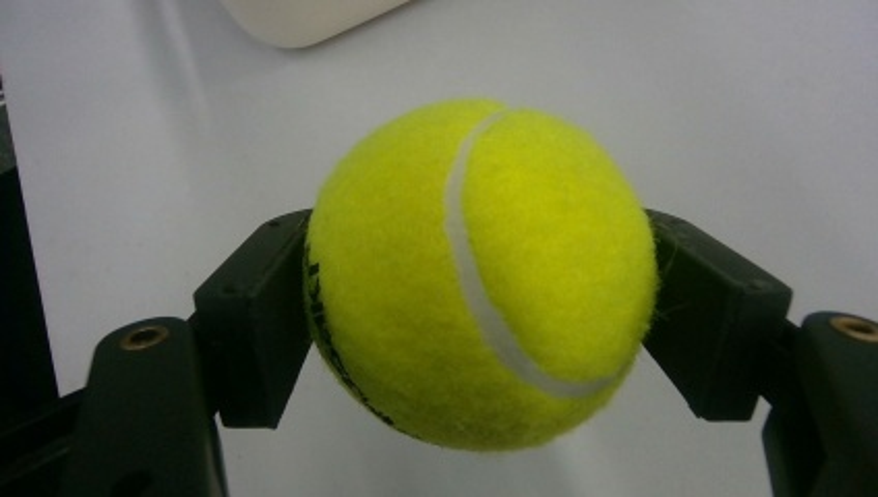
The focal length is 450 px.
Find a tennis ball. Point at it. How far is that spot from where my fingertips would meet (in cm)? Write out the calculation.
Where the fingertips would meet: at (473, 282), depth ≈ 11.2 cm
Tennis ball: at (479, 257), depth ≈ 6.5 cm
Ahead = object depth − fingertip depth = 6.5 − 11.2 = -4.7 cm
Right of the fingertips ≈ -0.3 cm
Down from the fingertips ≈ -0.7 cm
Distance = √(ahead² + right² + down²) = √((-4.7)² + (-0.3)² + (-0.7)²) = 4.8 cm
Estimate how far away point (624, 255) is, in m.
0.074
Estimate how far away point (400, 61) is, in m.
0.230
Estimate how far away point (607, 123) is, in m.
0.211
